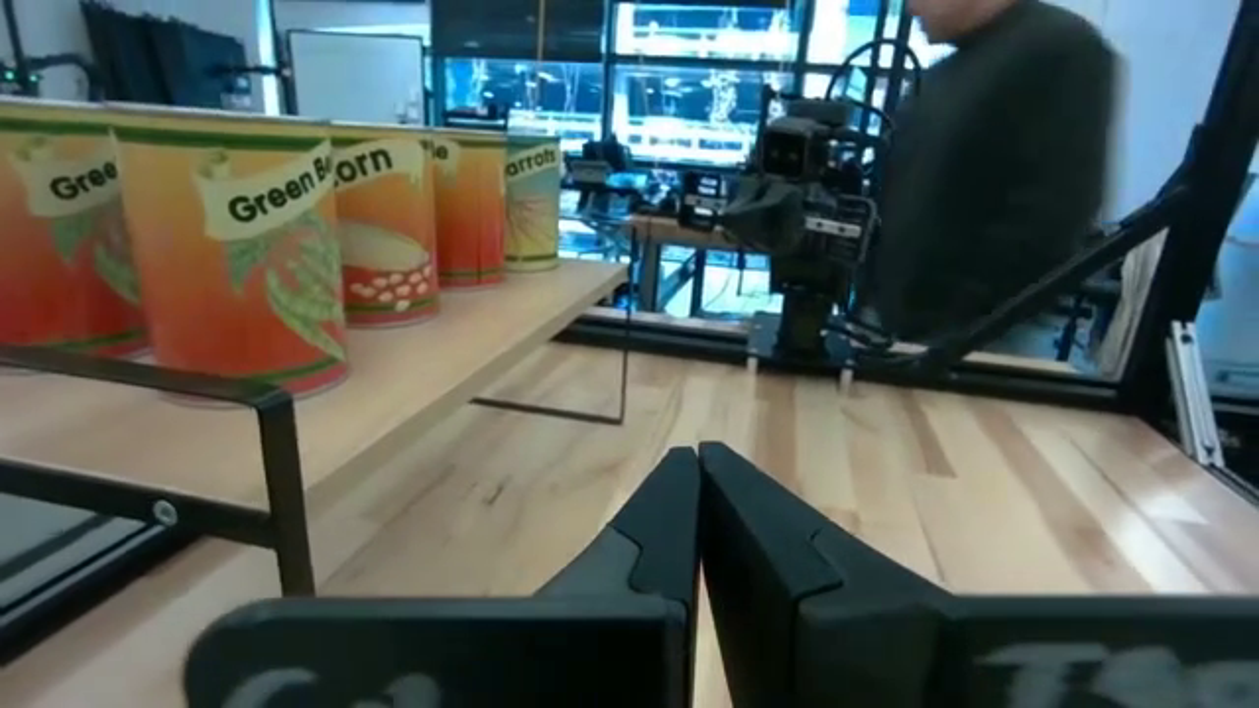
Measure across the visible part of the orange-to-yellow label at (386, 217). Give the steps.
Real size ≈ 9.6 cm
Opposite edges: (381, 127), (393, 324)
Size in the image = sqrt((393 - 381)^2 + (324 - 127)^2) = 197 px
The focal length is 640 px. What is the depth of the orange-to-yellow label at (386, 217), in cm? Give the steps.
Depth = focal length * real size / size in the image = 640 * 9.6 / 197 = 31.2 cm
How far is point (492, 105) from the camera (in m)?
4.256
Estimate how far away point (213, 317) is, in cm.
21.5
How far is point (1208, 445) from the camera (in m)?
0.590
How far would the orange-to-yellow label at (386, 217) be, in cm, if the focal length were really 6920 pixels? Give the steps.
Depth = focal length * real size / size in the image = 6920 * 9.6 / 197 = 337.2 cm
